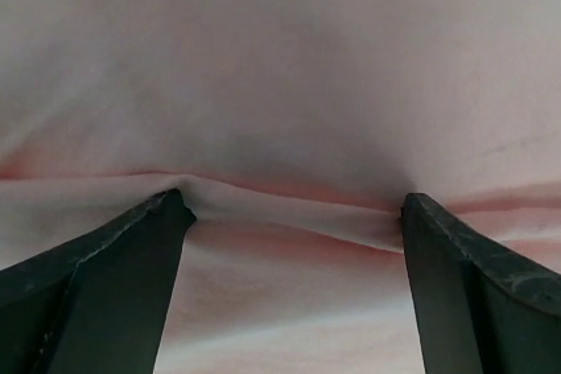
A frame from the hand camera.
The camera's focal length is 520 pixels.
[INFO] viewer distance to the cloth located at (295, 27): 12.9 centimetres
